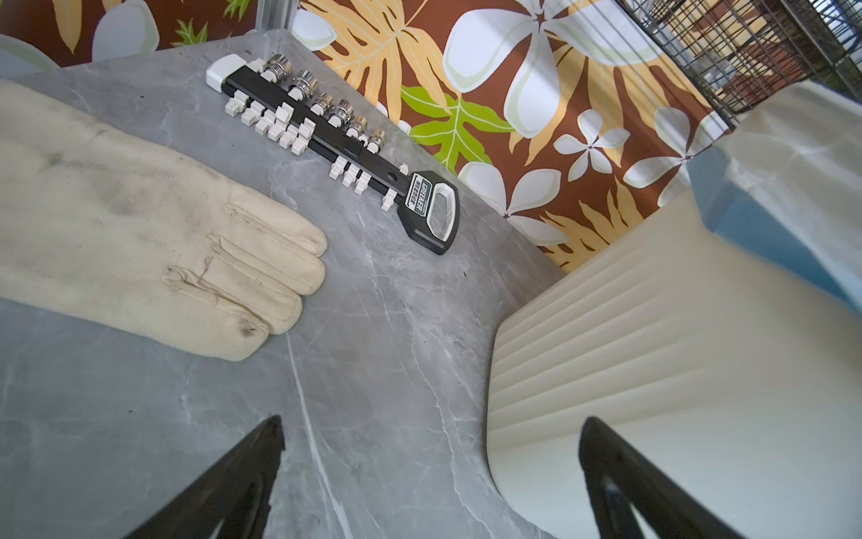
Input: Determine the left-right offset of the cream glove from the fingertips.
A. left by 7.8 inches
B. right by 7.8 inches
Output: A. left by 7.8 inches
Input: From the fingertips, how far forward (along the gripper axis) is the black socket rail?
A. 12.9 inches
B. 2.1 inches
C. 7.0 inches
D. 3.8 inches
Output: A. 12.9 inches
Input: how far left-right is the black socket rail relative to the hand
A. right by 4.2 inches
B. left by 4.2 inches
Output: B. left by 4.2 inches
